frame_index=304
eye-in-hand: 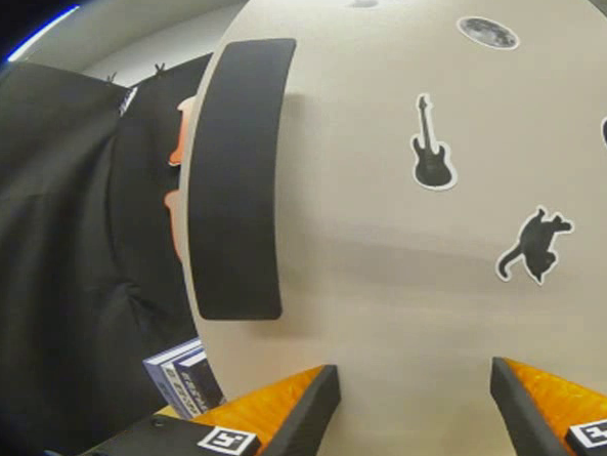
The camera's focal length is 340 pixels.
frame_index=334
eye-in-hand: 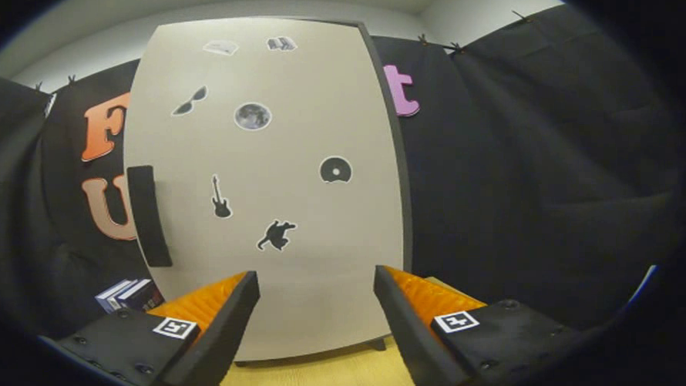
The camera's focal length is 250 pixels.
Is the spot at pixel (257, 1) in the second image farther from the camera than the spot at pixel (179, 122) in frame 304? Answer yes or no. yes
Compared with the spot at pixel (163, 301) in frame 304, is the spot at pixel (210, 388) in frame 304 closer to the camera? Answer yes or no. yes
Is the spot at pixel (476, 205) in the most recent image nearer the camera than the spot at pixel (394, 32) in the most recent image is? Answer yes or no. yes
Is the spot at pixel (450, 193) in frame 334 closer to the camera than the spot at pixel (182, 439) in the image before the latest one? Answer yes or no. no
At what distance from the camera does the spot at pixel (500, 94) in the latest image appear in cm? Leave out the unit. 89.5
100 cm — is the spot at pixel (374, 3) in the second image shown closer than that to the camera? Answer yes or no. no
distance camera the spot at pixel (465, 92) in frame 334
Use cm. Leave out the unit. 105.1
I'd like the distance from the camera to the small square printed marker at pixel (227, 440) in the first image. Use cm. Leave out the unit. 7.7
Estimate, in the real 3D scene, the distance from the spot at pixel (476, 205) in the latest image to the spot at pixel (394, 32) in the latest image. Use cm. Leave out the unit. 214.0
